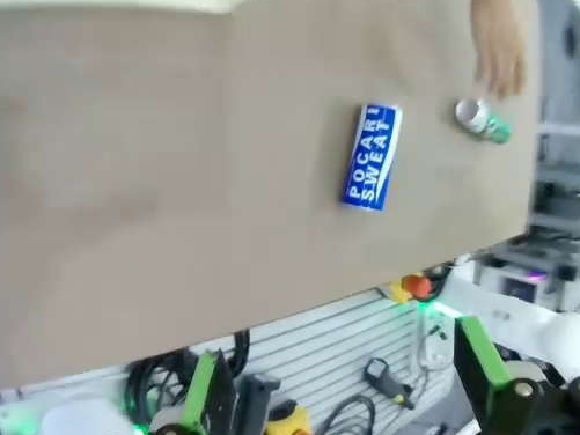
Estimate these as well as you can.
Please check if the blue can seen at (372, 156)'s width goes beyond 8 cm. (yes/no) No
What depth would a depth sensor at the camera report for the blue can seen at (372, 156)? About 49.9 cm
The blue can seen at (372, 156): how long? About 13.0 cm
